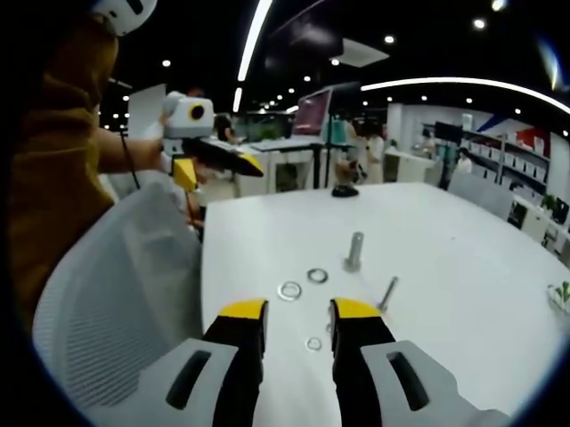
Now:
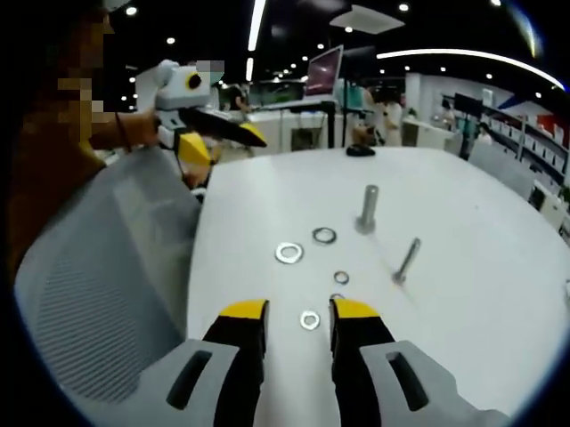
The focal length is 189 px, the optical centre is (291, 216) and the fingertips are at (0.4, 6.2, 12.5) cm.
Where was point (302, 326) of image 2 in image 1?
[304, 349]
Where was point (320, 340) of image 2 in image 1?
[319, 358]
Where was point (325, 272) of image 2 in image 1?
[319, 307]
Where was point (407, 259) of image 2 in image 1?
[388, 292]
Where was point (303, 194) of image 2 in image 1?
[295, 236]
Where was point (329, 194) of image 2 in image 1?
[319, 236]
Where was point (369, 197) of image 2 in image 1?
[355, 243]
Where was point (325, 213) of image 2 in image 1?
[316, 255]
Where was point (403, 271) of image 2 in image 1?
[385, 302]
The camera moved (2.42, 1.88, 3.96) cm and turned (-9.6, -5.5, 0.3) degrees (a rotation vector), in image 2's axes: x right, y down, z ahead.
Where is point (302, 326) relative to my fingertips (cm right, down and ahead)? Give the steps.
Match in image 1: (304, 349)
Lens distortion: too large to triangulate
Depth ≈ 15.2 cm
Right of the camera ≈ 1.0 cm
Down from the camera ≈ 10.0 cm
From the fingertips = (right, down, depth) − fingertips = (1.0, 10.0, 15.2) − (0.4, 6.2, 12.5) = (0.6, 3.8, 2.7) cm
Is that point where the fingertips would close? no
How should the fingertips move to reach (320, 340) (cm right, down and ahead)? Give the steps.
Match in image 1: (319, 358)
Lens distortion: too large to triangulate
Depth ≈ 13.8 cm
Right of the camera ≈ 2.5 cm
Down from the camera ≈ 10.8 cm
From the fingertips = (right, down, depth) − fingertips = (2.5, 10.8, 13.8) − (0.4, 6.2, 12.5) = (2.1, 4.6, 1.3) cm
Is that point where the fingertips would close? no
